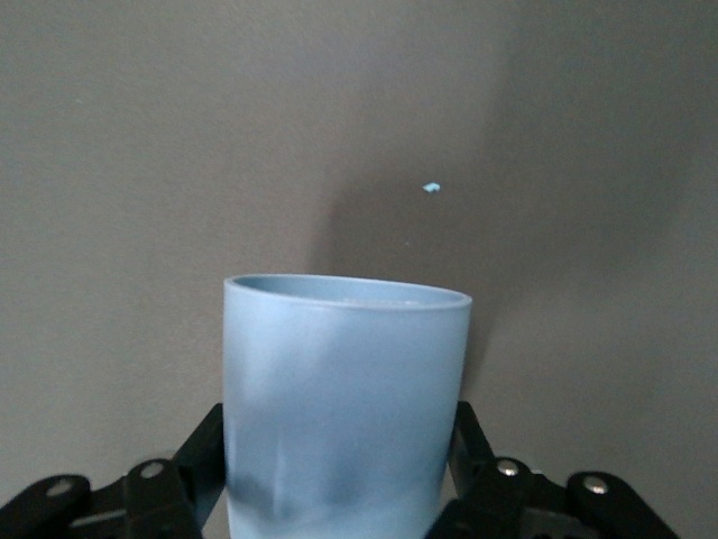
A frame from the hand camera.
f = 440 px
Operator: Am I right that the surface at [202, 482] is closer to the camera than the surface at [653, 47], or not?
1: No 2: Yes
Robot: 2: Yes
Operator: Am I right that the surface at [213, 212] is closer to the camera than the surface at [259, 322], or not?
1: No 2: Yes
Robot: 1: No
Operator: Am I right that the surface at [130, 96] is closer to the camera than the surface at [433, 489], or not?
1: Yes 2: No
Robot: 2: No
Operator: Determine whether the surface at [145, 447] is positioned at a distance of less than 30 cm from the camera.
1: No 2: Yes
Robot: 2: Yes
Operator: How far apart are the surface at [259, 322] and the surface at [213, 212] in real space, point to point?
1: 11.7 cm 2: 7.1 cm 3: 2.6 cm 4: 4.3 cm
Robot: 1: 11.7 cm
